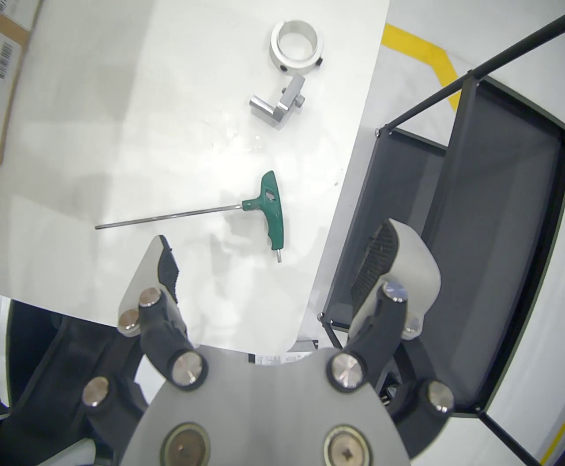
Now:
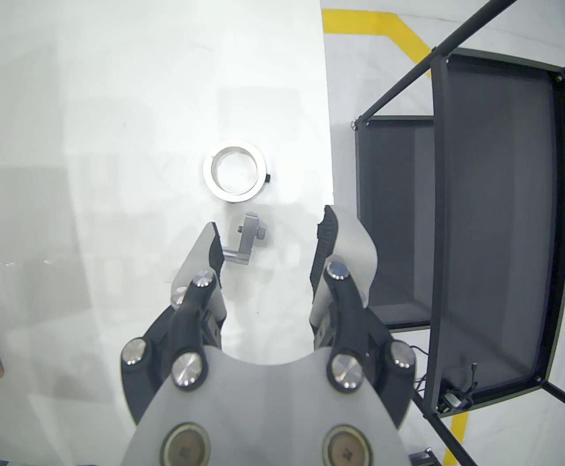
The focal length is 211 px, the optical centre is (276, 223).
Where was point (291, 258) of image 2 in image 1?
[314, 141]
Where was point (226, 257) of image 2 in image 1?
[261, 115]
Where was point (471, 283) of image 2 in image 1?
[441, 288]
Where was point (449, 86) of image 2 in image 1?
[473, 107]
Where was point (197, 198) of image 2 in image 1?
[255, 57]
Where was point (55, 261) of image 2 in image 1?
[109, 65]
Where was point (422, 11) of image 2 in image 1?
[468, 56]
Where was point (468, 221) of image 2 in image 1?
[455, 229]
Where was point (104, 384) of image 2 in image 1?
[97, 201]
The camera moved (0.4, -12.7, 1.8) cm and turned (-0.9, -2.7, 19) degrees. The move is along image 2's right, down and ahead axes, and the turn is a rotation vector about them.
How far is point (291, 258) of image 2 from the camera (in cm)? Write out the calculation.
Match in image 1: (314, 141)
Lens distortion: small
With the camera's turn undone = (314, 141) rotated by (0.9, 2.7, -19) degrees = (295, 127)
Shift in y = 127 − 258 = -131 px
Pixels from centre = 127 − 223 = -96 px
Depth = (focal length × move down − pixels from centre × move ahead) ÷ shift = (211 × (-12.7) − (-96) × 1.8) ÷ (-131) = (-2679.7 − (-172.8)) ÷ (-131) = -2506.9 ÷ (-131) = 19.1 cm
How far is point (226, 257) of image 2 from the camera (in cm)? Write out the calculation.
Match in image 1: (261, 115)
Lens distortion: small
With the camera's turn undone = (261, 115) rotated by (0.9, 2.7, -19) degrees = (236, 121)
Shift in y = 121 − 257 = -136 px
Pixels from centre = 121 − 223 = -102 px
Depth = (focal length × move down − pixels from centre × move ahead) ÷ shift = (211 × (-12.7) − (-102) × 1.8) ÷ (-136) = (-2679.7 − (-183.6)) ÷ (-136) = -2496.1 ÷ (-136) = 18.4 cm
